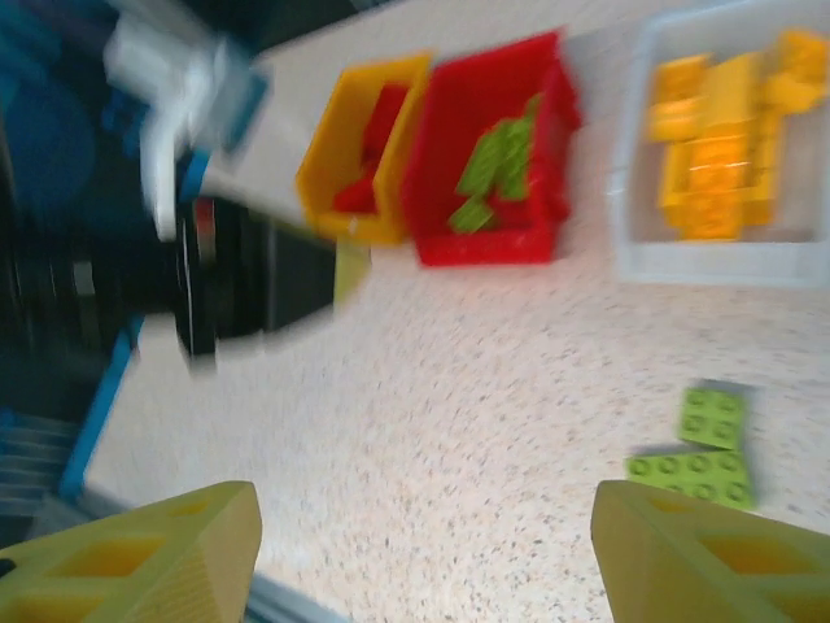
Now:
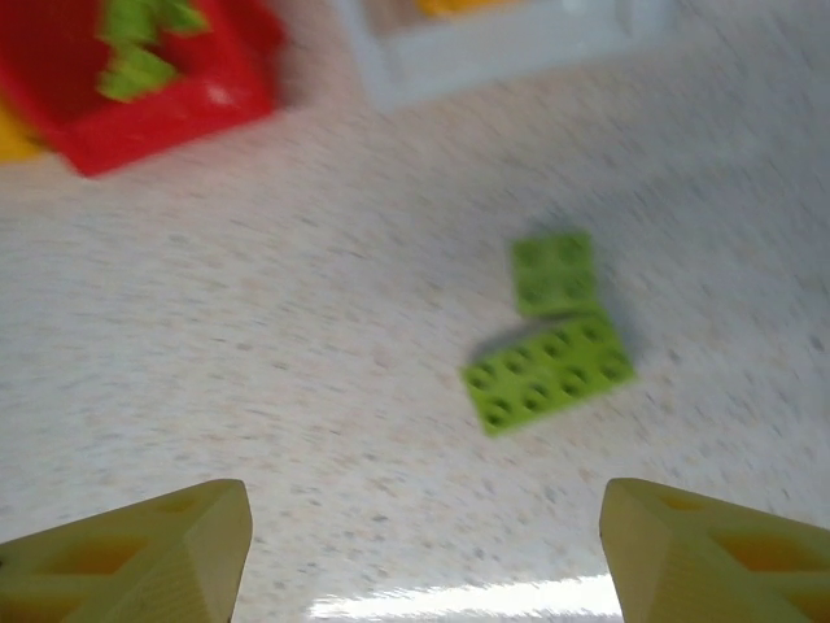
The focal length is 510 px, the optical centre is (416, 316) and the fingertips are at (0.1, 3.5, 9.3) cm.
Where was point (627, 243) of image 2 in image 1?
[776, 416]
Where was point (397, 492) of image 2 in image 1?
[555, 528]
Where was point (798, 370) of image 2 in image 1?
out of view
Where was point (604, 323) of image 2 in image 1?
[738, 462]
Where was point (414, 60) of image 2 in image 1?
[652, 257]
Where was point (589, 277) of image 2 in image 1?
[738, 428]
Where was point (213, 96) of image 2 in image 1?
[514, 241]
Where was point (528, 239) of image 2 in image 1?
[699, 389]
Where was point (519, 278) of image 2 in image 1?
[685, 413]
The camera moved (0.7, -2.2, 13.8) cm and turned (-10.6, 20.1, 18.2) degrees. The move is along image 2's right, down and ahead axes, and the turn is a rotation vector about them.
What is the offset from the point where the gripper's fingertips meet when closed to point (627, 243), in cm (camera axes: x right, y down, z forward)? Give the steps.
In image 1: (776, 416)
Lens distortion: small
Without the rotation = (776, 416) rotated by (10.6, -20.1, -18.2) degrees = (553, 240)
Disparity in x = 553 − 627 = -74 px
Pixels from centre = 553 − 416 = 137 px
Depth = (focal length × move right − pixels from centre × move ahead) ÷ disparity = (510 × 0.7 − 137 × 13.8) ÷ (-74) = (357 − 1890.6) ÷ (-74) = -1533.6 ÷ (-74) = 20.7 cm
Right of the camera = (x − centre x) × depth ÷ focal length = (627 − 416) × 20.7 ÷ 510 = 8.6 cm
Down from the camera = (y − centre y) × depth ÷ focal length = (243 − 316) × 20.7 ÷ 510 = -3.0 cm
From the fingertips = (right, down, depth) − fingertips = (8.6, -3.0, 20.7) − (0.1, 3.5, 9.3) = (8.5, -6.5, 11.4) cm
Would closing now pinch that exact spot? no
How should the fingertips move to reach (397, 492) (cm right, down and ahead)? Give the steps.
In image 1: (555, 528)
Lens distortion: small
Without the rotation = (555, 528) rotated by (10.6, -20.1, -18.2) degrees = (412, 396)
Disparity in y = 396 − 492 = -96 px
Pixels from centre = 396 − 316 = 80 px
Depth = (focal length × move down − pixels from centre × move ahead) ÷ disparity = (510 × (-2.2) − 80 × 13.8) ÷ (-96) = (-1122 − 1104) ÷ (-96) = -2226 ÷ (-96) = 23.2 cm
Right of the camera = (x − centre x) × depth ÷ focal length = (397 − 416) × 23.2 ÷ 510 = -0.9 cm
Down from the camera = (y − centre y) × depth ÷ focal length = (492 − 316) × 23.2 ÷ 510 = 8.0 cm
From the fingertips = (right, down, depth) − fingertips = (-0.9, 8.0, 23.2) − (0.1, 3.5, 9.3) = (-1.0, 4.5, 13.9) cm
Would closing now pinch that exact spot? no
